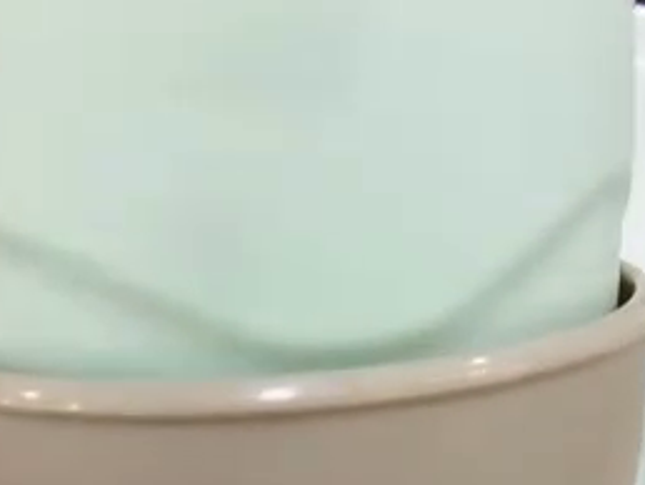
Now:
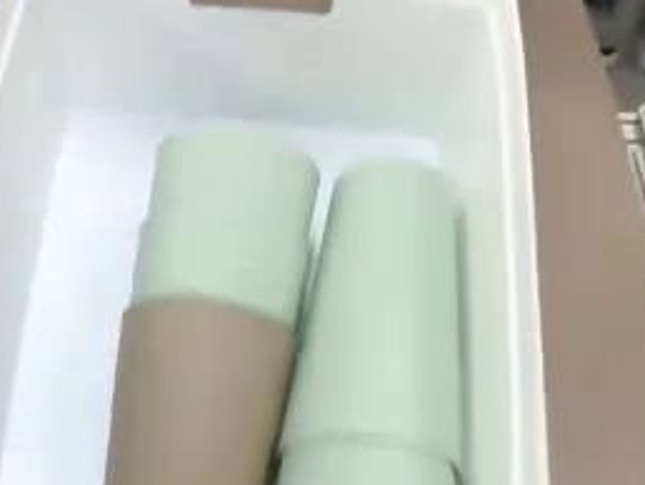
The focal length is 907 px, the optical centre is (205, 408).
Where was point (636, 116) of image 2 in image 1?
out of view
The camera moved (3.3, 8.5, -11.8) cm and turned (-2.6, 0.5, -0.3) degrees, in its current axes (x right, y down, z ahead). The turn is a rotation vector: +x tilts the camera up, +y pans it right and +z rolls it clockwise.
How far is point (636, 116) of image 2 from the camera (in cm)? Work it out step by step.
Match in image 1: out of view, so can't triangulate
Depth ~ 91.7 cm
